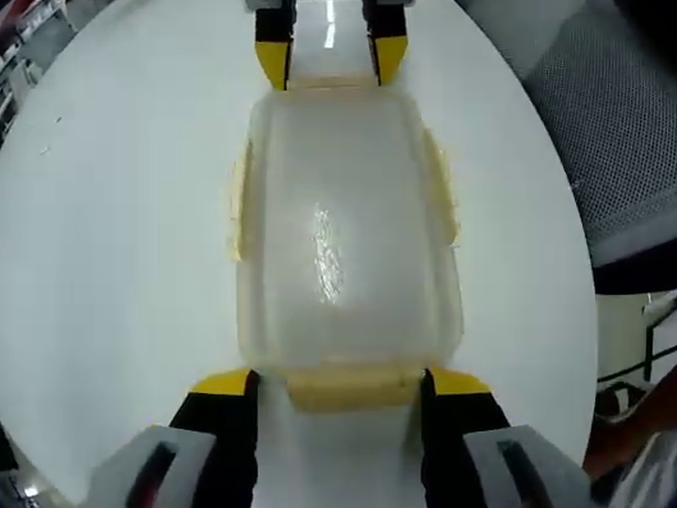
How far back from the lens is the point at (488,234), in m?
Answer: 0.140 meters
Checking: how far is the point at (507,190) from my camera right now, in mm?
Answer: 147 millimeters
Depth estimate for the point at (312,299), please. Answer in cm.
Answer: 13.4 centimeters
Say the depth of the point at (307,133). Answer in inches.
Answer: 6.3 inches
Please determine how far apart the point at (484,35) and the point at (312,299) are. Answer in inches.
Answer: 13.3 inches
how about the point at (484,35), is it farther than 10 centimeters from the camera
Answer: Yes
